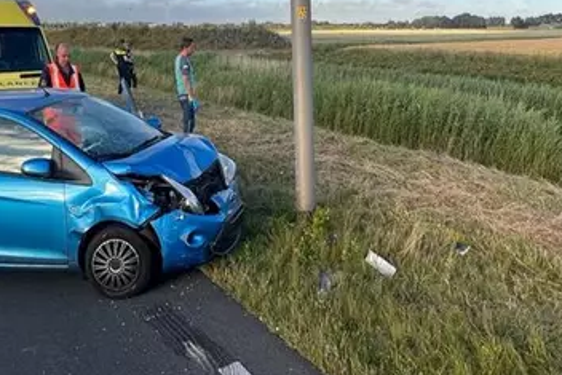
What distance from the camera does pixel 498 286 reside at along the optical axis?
4518 mm

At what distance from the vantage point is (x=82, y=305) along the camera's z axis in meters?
4.96

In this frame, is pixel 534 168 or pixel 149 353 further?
pixel 534 168

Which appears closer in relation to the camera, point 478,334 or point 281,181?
point 478,334

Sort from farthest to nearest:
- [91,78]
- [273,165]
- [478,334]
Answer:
[91,78] > [273,165] > [478,334]

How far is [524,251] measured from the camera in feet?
17.1

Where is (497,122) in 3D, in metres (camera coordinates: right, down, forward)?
(4.08, -1.22, 11.48)

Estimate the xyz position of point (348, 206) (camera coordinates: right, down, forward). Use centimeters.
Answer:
(71, 19, 653)

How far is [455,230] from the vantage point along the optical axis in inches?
232

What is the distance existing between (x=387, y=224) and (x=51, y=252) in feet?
9.44

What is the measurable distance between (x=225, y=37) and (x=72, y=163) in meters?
64.9

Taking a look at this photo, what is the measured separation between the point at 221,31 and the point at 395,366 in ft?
228

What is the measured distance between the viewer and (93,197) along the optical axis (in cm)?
484

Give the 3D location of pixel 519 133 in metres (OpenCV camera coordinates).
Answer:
(4.33, -0.96, 11.00)

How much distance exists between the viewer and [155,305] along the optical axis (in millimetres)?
4824

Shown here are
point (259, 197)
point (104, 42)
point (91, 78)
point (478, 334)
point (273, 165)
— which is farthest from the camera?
point (104, 42)

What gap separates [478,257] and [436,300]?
1035 millimetres

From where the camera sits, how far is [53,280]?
552cm

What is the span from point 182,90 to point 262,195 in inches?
211

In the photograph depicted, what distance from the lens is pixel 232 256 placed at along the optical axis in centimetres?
545

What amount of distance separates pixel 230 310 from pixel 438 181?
4093 mm

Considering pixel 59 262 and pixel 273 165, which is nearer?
pixel 59 262

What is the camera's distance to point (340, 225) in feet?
19.5
